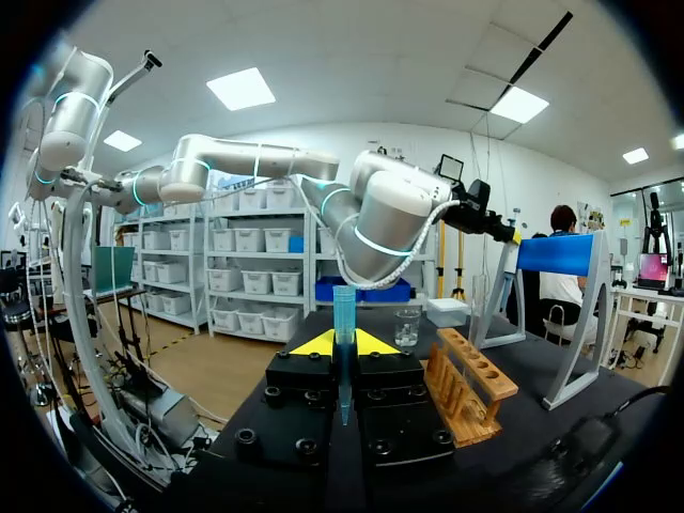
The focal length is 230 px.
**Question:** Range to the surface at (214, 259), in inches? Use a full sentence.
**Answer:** The range from the camera to the surface at (214, 259) is 102.7 inches.

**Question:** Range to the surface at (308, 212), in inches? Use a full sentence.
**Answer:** The range from the camera to the surface at (308, 212) is 79.2 inches.

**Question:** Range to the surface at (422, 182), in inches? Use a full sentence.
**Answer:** The range from the camera to the surface at (422, 182) is 15.2 inches.

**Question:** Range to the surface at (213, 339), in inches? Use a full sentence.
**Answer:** The range from the camera to the surface at (213, 339) is 79.9 inches.

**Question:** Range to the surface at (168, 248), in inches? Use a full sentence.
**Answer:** The range from the camera to the surface at (168, 248) is 92.6 inches.

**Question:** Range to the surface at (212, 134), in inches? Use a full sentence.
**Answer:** The range from the camera to the surface at (212, 134) is 98.6 inches.

